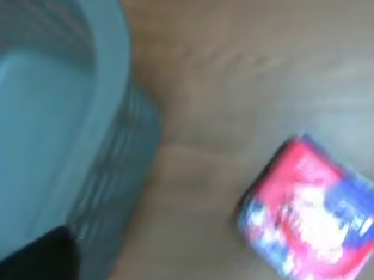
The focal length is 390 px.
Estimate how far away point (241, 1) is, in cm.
49.1
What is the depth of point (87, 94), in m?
0.462
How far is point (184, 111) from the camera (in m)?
0.476
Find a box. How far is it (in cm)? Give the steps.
Position in the image: (320, 218)
Opposite edges: (275, 269), (350, 170)
Size in pixels = sqrt((350 - 275)**2 + (269 - 170)**2) = 124 px
True size ~ 12.7 cm
Depth = focal length * true size / size in pixels = 390 * 12.7 / 124 = 39.9 cm
